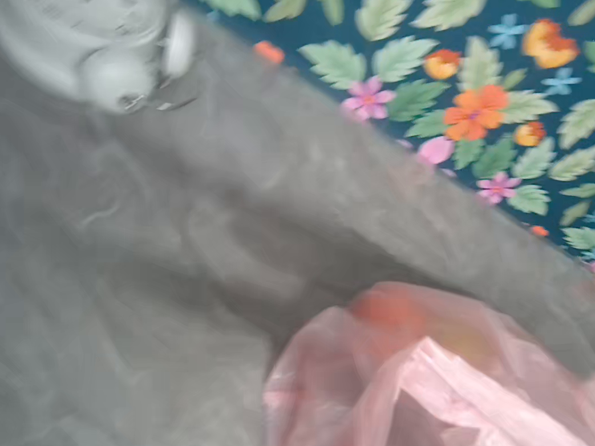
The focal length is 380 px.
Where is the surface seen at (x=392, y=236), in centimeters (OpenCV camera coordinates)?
(10.7, 1.5, 42.0)

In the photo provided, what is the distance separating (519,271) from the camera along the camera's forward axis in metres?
0.51

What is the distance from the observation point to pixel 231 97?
398 millimetres

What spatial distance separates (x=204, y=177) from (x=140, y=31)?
109 mm

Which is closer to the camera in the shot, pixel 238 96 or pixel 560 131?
pixel 238 96

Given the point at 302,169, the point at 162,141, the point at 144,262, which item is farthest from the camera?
the point at 302,169

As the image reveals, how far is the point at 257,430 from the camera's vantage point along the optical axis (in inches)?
10.50

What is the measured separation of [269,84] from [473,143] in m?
0.29

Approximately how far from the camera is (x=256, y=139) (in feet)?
1.28

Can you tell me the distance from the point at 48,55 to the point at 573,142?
572 mm

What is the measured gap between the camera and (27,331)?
238mm

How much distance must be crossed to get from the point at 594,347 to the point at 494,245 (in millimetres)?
225

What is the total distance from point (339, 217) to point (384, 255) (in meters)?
0.06

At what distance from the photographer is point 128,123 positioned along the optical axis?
0.33 m

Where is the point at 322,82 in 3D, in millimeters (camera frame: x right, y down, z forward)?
(34, -162, 496)

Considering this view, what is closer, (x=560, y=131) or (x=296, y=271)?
(x=296, y=271)

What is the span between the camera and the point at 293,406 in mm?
278

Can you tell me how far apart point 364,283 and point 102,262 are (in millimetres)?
223

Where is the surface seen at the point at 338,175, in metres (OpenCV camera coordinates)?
(0.045, -0.046, 0.421)

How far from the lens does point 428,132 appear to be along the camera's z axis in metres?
0.52

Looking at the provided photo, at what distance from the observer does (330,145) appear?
17.20 inches

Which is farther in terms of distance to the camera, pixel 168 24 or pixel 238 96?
pixel 238 96

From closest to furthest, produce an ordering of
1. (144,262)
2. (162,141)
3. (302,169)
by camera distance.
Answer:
(144,262)
(162,141)
(302,169)
